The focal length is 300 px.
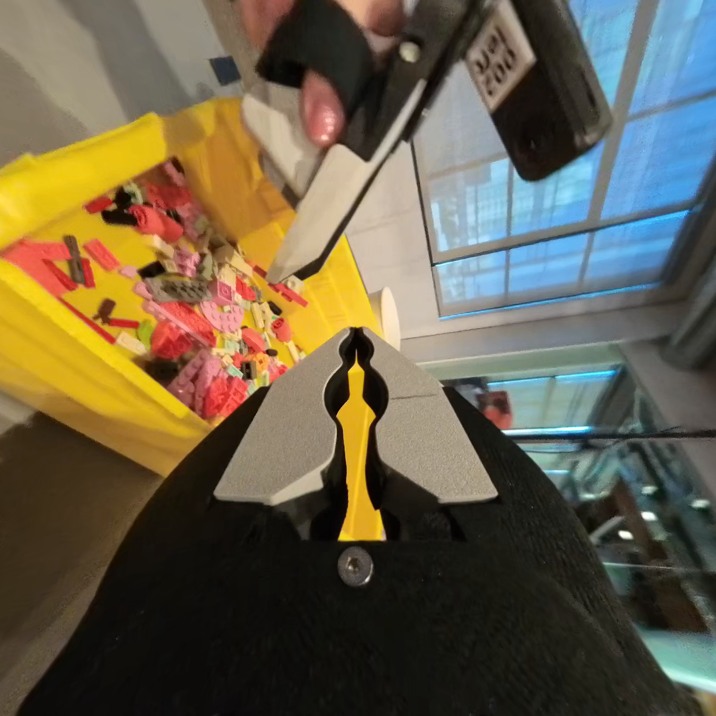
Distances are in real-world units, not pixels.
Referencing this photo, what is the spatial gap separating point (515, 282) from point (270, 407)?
11.437 feet

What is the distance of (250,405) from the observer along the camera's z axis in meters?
0.089

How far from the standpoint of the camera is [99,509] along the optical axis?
156 mm

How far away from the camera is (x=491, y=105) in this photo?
16.8cm

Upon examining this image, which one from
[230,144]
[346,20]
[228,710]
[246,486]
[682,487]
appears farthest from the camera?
[682,487]

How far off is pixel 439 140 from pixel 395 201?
50.4 centimetres

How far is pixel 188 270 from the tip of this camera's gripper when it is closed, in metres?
0.149

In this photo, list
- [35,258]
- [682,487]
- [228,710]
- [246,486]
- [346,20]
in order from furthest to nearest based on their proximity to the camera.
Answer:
[682,487]
[35,258]
[346,20]
[246,486]
[228,710]

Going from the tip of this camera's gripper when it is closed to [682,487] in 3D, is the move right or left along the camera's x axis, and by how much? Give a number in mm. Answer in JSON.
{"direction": "right", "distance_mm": 2970}

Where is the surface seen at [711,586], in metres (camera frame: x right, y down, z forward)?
(3.336, 2.158, 2.833)

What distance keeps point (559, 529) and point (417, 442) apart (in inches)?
1.29

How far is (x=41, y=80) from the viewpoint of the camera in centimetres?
15.4

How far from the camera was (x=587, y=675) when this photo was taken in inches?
1.55

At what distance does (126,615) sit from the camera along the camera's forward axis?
4.8 cm

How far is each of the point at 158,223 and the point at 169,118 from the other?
0.189 ft

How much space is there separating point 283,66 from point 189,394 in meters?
0.182

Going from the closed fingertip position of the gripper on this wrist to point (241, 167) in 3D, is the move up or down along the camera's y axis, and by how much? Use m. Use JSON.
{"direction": "up", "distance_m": 0.127}

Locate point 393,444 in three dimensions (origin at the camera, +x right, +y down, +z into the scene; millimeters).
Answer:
(9, 22, 77)

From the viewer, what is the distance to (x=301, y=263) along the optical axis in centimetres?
13.9

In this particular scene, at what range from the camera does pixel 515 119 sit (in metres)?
0.161

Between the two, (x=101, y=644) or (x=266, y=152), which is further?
(x=266, y=152)

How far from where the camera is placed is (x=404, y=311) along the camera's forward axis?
11.123ft

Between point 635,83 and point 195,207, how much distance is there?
2.977m

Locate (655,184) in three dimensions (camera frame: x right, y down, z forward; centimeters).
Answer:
(226.5, -132.3, 228.4)

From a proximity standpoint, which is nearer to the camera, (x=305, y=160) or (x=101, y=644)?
(x=101, y=644)

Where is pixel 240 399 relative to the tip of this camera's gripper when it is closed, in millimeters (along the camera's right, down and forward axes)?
(-93, 47, 85)
